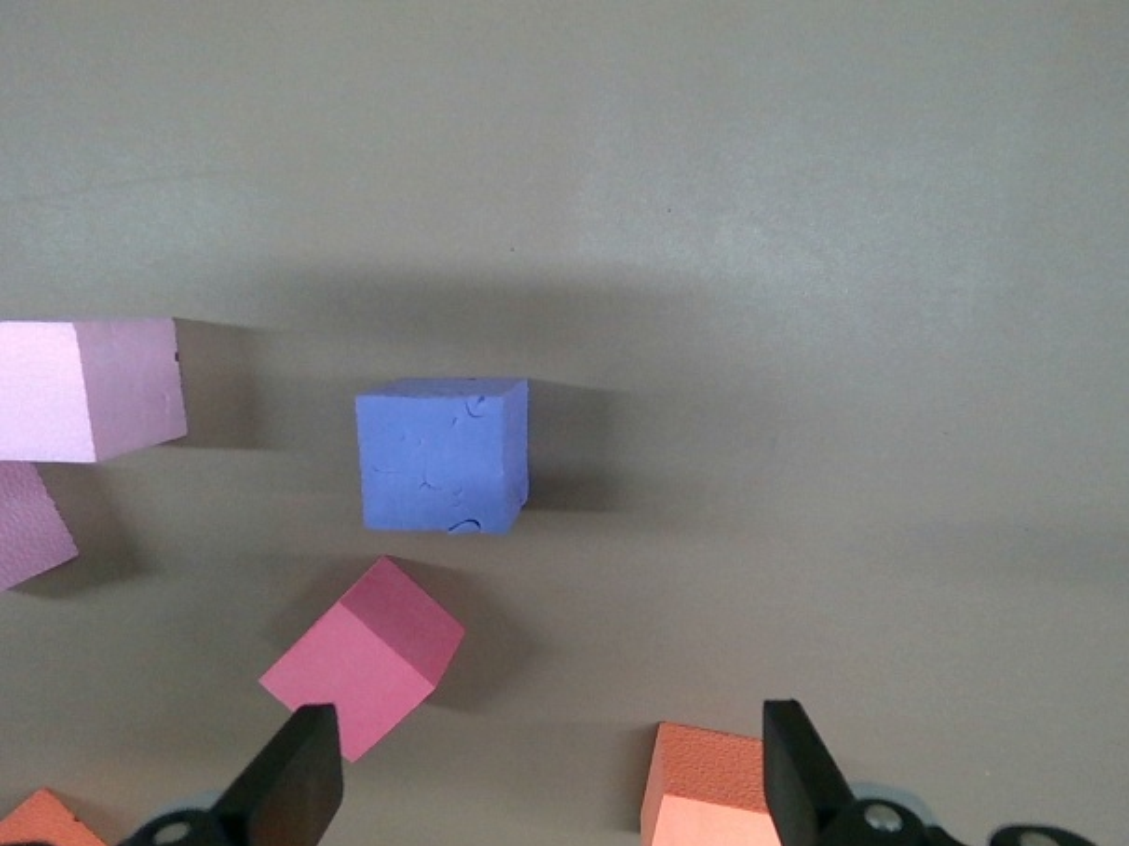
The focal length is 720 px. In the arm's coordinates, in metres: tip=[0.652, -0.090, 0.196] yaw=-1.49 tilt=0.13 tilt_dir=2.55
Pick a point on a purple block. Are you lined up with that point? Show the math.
Purple block: at (440, 457)
Spot straight below the gripper: (605, 484)
Error right in the picture ~ -0.066 m
Error up in the picture ~ 0.027 m
Picture right, in the arm's axes = (cos(yaw), sin(yaw)) = (cos(-1.49), sin(-1.49)) = (0.081, -0.997)
Picture up, in the arm's axes = (-sin(yaw), cos(yaw)) = (0.997, 0.081)
Move = error right * picture right + error up * picture up = -0.066 * (0.081, -0.997) + 0.027 * (0.997, 0.081) = (0.022, 0.068) m
New position = tip + move = (0.652, -0.090) + (0.022, 0.068) = (0.674, -0.022) m
Distance to move = sqrt(0.022**2 + 0.068**2) = 0.071 m
Lined up (within 0.02 m)? 0.071 >= 0.02, so no
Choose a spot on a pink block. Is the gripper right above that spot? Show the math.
Pink block: at (364, 654)
Spot straight below the gripper: (605, 484)
Error right in the picture ~ -0.107 m
Error up in the picture ~ -0.065 m
Picture right, in the arm's axes = (cos(yaw), sin(yaw)) = (cos(-1.49), sin(-1.49)) = (0.081, -0.997)
Picture up, in the arm's axes = (-sin(yaw), cos(yaw)) = (0.997, 0.081)
Move = error right * picture right + error up * picture up = -0.107 * (0.081, -0.997) + (-0.065) * (0.997, 0.081) = (-0.073, 0.101) m
New position = tip + move = (0.652, -0.090) + (-0.073, 0.101) = (0.579, 0.011) m
Distance to move = sqrt((-0.073)**2 + 0.101**2) = 0.125 m
Lined up (within 0.02 m)? 0.125 >= 0.02, so no
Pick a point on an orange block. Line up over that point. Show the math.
Orange block: at (716, 820)
Spot straight below the gripper: (605, 484)
Error right in the picture ~ 0.052 m
Error up in the picture ~ -0.146 m
Picture right, in the arm's axes = (cos(yaw), sin(yaw)) = (cos(-1.49), sin(-1.49)) = (0.081, -0.997)
Picture up, in the arm's axes = (-sin(yaw), cos(yaw)) = (0.997, 0.081)
Move = error right * picture right + error up * picture up = 0.052 * (0.081, -0.997) + (-0.146) * (0.997, 0.081) = (-0.141, -0.064) m
New position = tip + move = (0.652, -0.090) + (-0.141, -0.064) = (0.511, -0.154) m
Distance to move = sqrt((-0.141)**2 + (-0.064)**2) = 0.155 m
Already lined up (within 0.02 m)? 0.155 >= 0.02, so no
